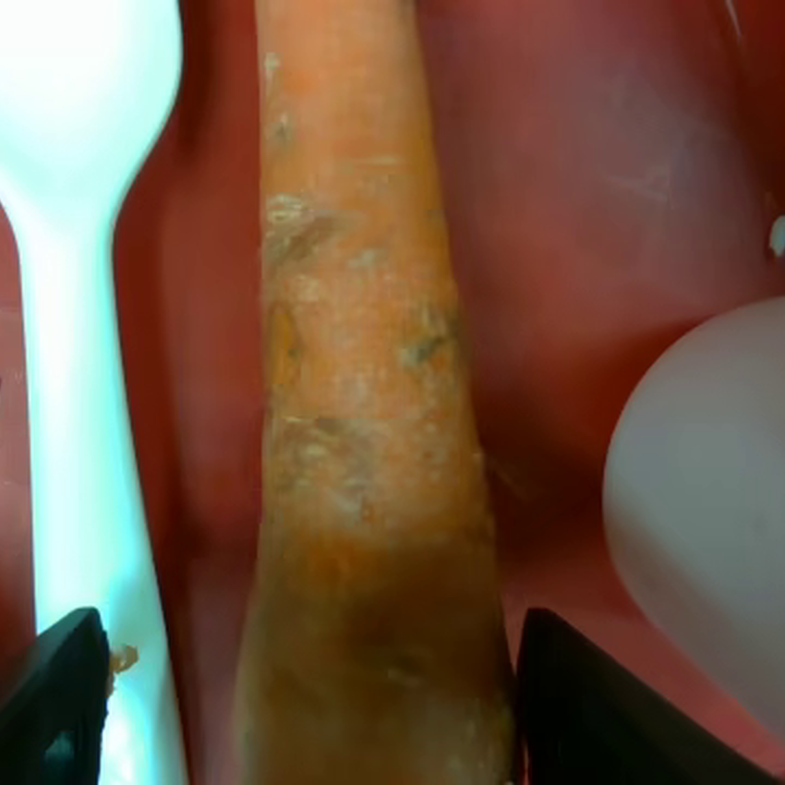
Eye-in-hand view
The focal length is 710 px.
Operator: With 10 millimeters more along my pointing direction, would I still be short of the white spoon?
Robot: Yes.
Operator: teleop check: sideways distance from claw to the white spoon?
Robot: Left 34 millimeters.
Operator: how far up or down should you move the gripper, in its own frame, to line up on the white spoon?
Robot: Up 70 millimeters.
